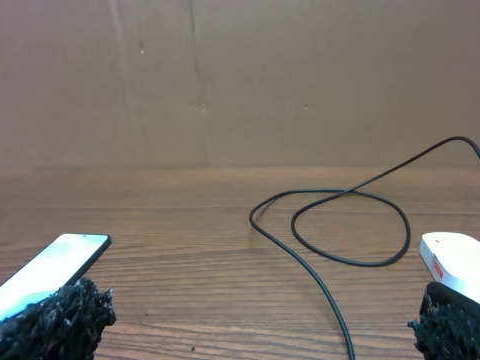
Right or left: which way to slide the gripper toward the phone?
Answer: left
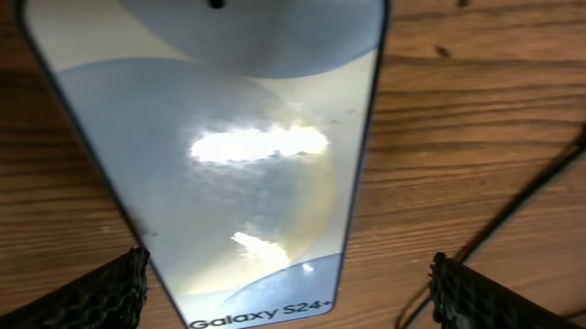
Right or left: which way to slide the gripper toward the phone?
Answer: left
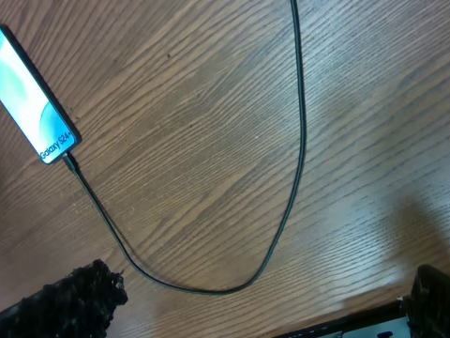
Right or left: which way to slide the gripper toward the phone located at x=5, y=66?
Answer: left
